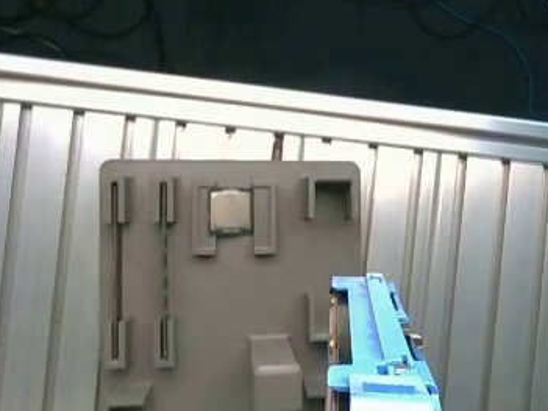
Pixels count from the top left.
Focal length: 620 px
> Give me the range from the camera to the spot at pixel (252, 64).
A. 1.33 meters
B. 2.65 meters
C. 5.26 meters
A
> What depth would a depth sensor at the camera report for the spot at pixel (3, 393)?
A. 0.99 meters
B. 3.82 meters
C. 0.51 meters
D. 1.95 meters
C
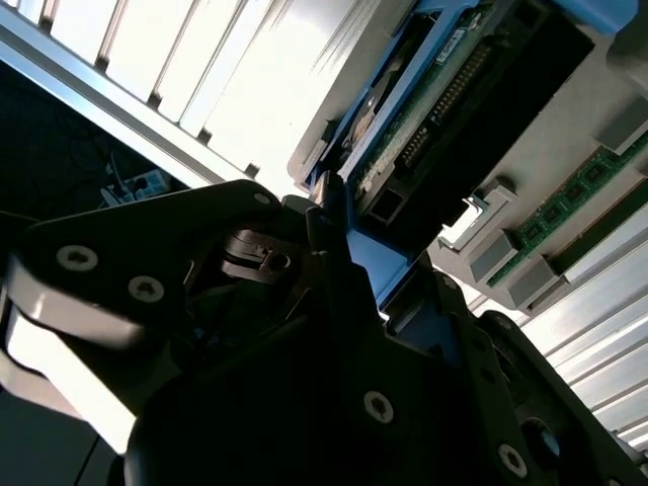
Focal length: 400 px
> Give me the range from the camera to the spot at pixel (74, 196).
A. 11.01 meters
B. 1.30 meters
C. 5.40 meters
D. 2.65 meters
B
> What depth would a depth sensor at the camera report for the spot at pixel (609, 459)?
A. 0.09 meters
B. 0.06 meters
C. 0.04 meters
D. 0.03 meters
A
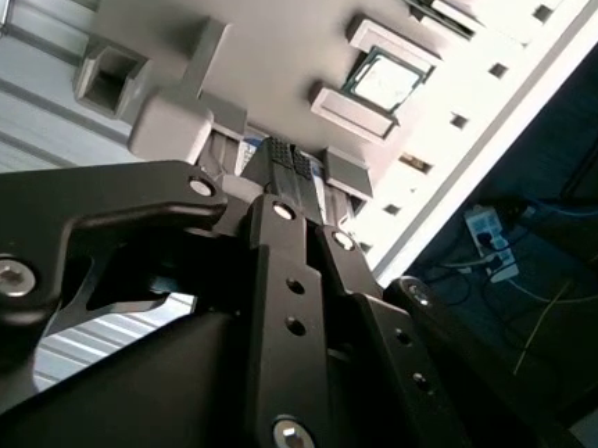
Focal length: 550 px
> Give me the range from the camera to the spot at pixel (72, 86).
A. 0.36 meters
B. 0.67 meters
A
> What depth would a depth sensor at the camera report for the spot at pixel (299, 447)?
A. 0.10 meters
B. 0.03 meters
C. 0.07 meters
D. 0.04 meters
C
